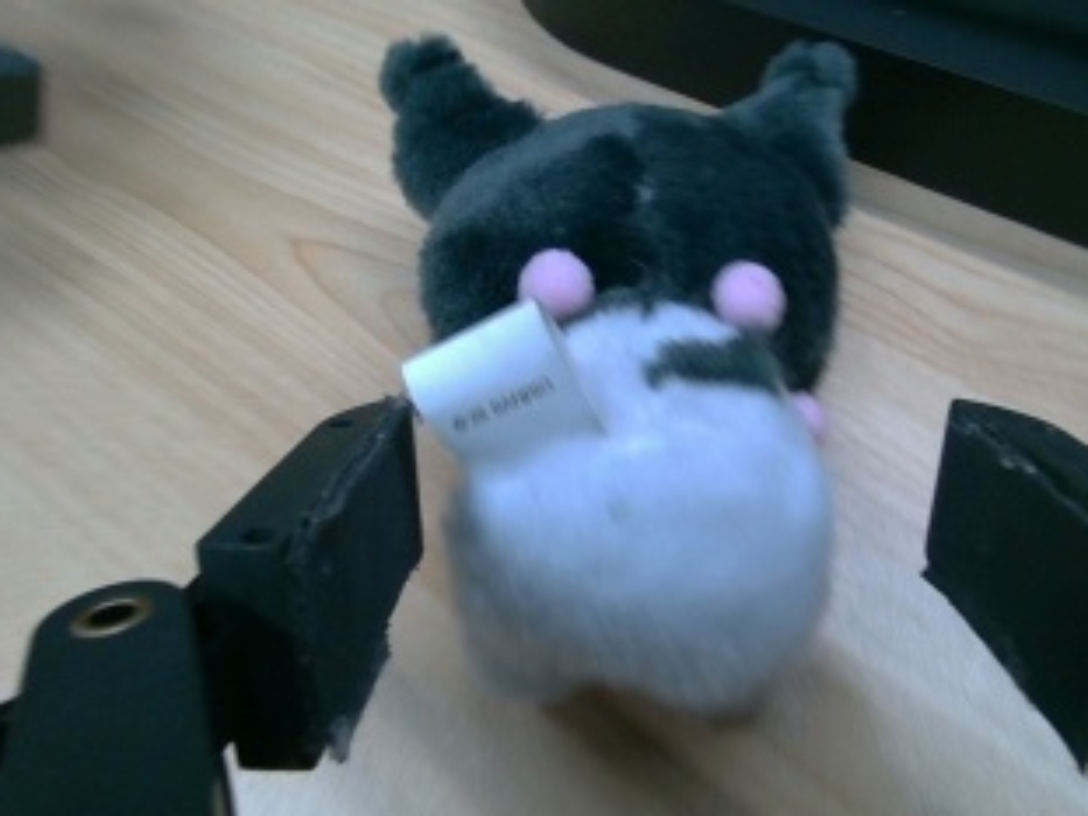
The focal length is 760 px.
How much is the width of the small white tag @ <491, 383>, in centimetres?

1.7 centimetres or so.

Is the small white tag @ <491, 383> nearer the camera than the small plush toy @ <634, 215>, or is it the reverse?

The small white tag.

